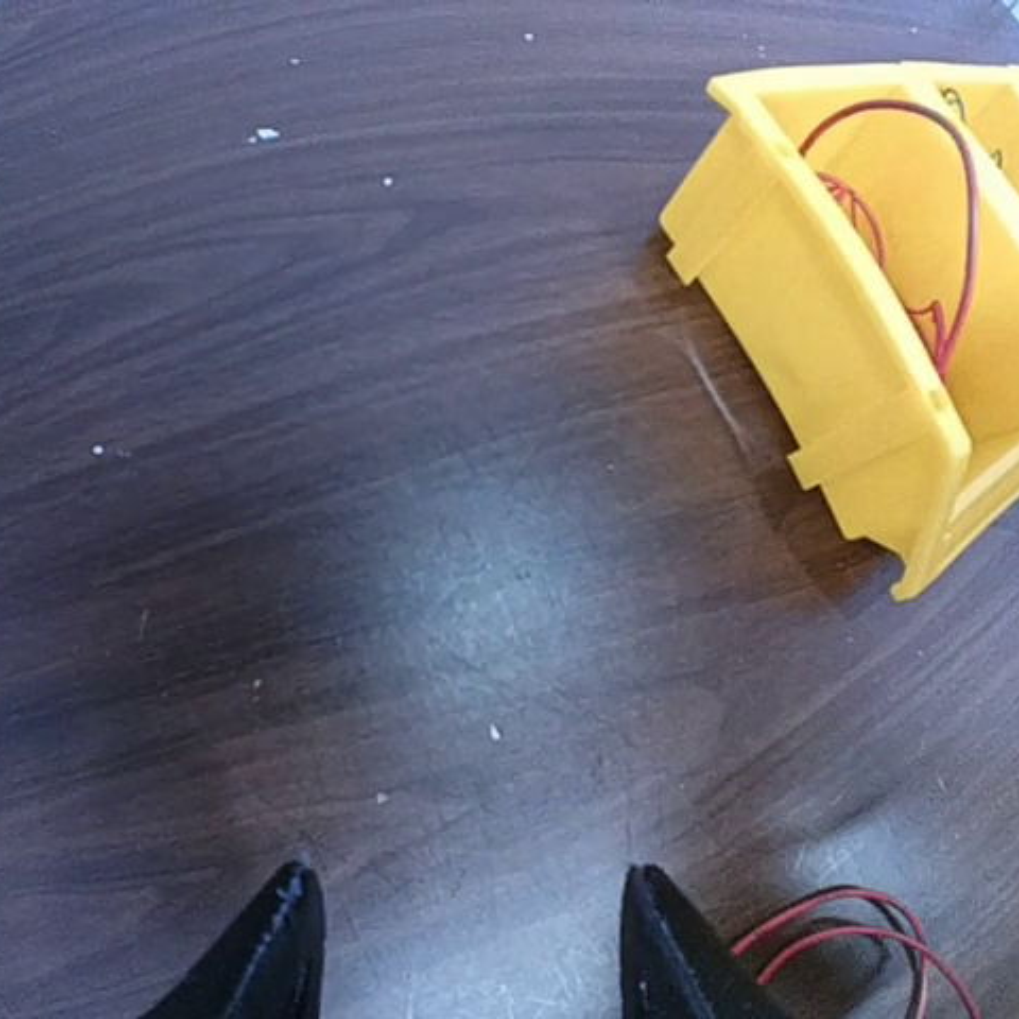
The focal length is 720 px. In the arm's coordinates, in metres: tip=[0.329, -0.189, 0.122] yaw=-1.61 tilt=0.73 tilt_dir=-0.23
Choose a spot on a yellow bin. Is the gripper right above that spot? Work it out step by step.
Yellow bin: at (920, 457)
Spot straight below the gripper: (409, 817)
Gap right in the image ≈ 0.143 m
Gap up in the image ≈ 0.098 m
Image right, in the arm's axes = (cos(yaw), sin(yaw)) = (cos(-1.61), sin(-1.61)) = (-0.039, -0.999)
Image up, in the arm's axes = (-sin(yaw), cos(yaw)) = (0.999, -0.039)
Move = gap right × image right + gap up × image up = 0.143 × (-0.039, -0.999) + 0.098 × (0.999, -0.039) = (0.092, -0.147) m
New position = tip + move = (0.329, -0.189) + (0.092, -0.147) = (0.421, -0.336) m
Distance to move = √(0.092² + (-0.147)²) = 0.173 m
Lined up (within 0.02 m)? 0.173 ≥ 0.02, so no
